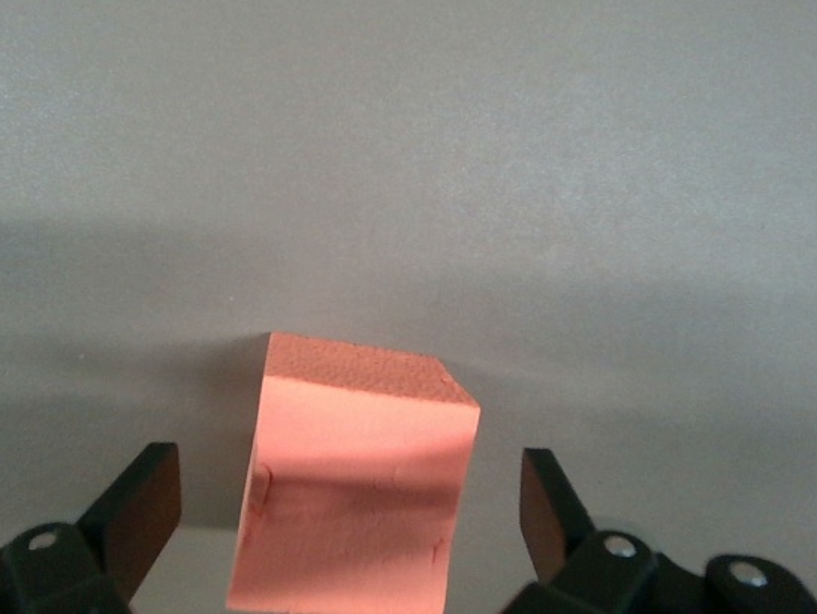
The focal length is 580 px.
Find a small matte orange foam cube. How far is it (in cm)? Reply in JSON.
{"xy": [364, 435], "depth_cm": 14.7}
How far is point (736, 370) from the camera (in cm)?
22.6
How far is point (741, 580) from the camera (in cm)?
9.4
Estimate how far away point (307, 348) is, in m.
0.184
